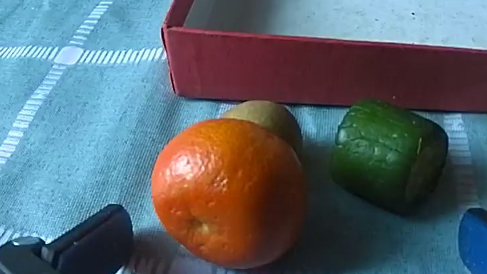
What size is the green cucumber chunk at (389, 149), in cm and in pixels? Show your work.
Real size ≈ 3.2 cm
Opposite edges: (366, 201), (408, 110)
Apparent size = √((408 - 366)² + (201 - 110)²) = 100 px
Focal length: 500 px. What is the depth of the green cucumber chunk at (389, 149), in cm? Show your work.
Depth = focal length · real size / apparent size = 500 · 3.2 / 100 = 16.0 cm
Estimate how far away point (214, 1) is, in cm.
25.5
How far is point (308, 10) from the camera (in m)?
0.252
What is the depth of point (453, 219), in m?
0.157
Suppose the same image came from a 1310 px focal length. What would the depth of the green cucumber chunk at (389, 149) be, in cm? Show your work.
Depth = focal length · real size / apparent size = 1310 · 3.2 / 100 = 41.9 cm
